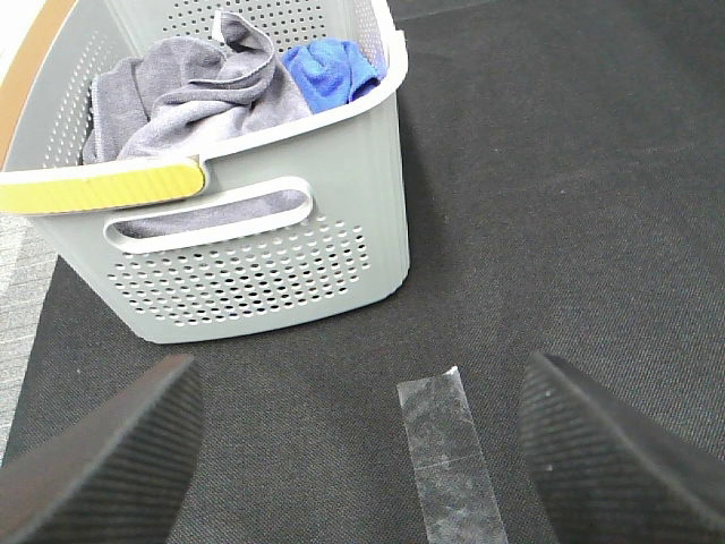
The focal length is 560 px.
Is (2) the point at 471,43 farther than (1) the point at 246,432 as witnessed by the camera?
Yes

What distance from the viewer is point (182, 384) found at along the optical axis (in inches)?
4.18

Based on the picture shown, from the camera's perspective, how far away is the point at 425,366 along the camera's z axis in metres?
0.403

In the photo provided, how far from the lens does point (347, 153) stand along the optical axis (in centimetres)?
31.6

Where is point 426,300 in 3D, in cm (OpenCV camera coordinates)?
(5.2, 4.2, 43.9)

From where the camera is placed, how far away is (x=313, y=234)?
1.170 feet

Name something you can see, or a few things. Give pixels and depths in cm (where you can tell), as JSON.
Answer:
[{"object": "bright blue cloth", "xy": [331, 70], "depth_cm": 50.7}, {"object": "grey perforated plastic basket", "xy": [261, 283], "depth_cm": 38.5}, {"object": "clear tape strip", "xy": [448, 453]}, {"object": "slate-grey terry towel", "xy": [187, 96], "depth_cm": 48.4}]

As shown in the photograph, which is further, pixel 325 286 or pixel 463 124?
pixel 463 124

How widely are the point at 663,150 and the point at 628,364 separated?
226 millimetres

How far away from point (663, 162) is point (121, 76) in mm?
485

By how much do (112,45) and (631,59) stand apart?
1.747 feet

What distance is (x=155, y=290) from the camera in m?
0.381

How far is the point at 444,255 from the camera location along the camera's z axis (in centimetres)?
46.5

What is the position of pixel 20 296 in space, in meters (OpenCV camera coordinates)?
(-0.304, 0.044, 0.505)

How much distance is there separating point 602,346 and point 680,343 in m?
0.050

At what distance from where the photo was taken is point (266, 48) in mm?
493

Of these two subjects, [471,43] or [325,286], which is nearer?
[325,286]

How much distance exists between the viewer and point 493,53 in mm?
644
